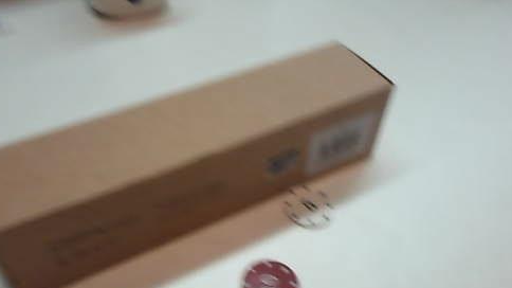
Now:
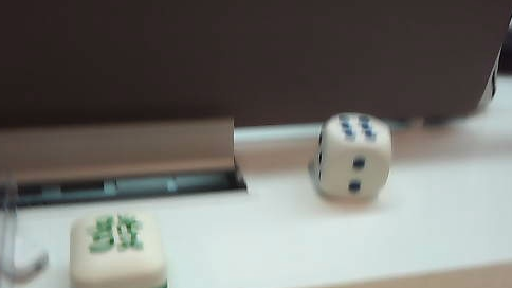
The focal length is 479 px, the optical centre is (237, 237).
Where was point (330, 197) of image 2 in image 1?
[109, 16]
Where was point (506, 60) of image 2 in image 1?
out of view
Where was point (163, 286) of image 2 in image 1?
out of view
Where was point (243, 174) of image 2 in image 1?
out of view
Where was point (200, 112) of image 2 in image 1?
out of view
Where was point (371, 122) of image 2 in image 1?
out of view
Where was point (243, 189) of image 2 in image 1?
out of view
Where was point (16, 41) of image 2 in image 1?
out of view
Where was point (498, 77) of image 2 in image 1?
out of view
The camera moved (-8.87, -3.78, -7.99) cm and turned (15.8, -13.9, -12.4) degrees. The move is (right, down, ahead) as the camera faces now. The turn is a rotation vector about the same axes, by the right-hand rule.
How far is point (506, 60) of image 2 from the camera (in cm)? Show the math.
In image 1: out of view, so can't triangulate
Depth by eye ≈ 100.2 cm
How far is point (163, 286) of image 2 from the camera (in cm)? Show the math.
In image 1: out of view, so can't triangulate
Depth by eye ≈ 45.1 cm
